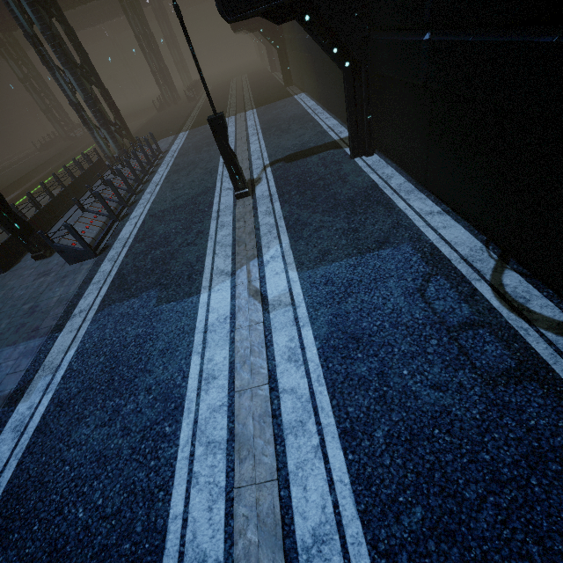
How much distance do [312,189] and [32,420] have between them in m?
8.43

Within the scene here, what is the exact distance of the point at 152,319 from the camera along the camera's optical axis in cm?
616

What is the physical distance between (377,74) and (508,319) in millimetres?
7583

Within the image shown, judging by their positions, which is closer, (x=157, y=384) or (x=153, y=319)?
(x=157, y=384)

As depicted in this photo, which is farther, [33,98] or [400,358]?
[33,98]

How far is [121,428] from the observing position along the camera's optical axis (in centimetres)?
444

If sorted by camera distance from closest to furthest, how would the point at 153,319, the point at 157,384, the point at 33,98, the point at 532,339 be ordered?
the point at 532,339 → the point at 157,384 → the point at 153,319 → the point at 33,98

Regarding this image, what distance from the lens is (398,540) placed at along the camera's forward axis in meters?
2.78

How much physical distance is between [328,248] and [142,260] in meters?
5.43

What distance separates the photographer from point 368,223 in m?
6.70

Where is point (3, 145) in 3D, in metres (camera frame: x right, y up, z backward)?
(-39.53, 19.30, -39.97)

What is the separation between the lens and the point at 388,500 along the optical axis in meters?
3.01

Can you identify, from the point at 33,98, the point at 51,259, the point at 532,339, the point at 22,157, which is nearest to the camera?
the point at 532,339

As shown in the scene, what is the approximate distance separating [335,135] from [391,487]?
1210 centimetres

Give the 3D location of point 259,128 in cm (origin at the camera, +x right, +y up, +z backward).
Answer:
(-120, 847, -1562)

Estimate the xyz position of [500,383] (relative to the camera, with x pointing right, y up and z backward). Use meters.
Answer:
(2.76, -1.29, -3.54)

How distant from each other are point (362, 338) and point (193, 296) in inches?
151

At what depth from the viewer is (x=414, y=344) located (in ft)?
13.8

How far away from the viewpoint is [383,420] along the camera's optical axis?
3.58 meters

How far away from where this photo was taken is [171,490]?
3621mm

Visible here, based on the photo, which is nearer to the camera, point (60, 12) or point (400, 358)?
point (400, 358)

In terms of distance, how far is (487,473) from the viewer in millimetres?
2971

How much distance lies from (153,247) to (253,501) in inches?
290
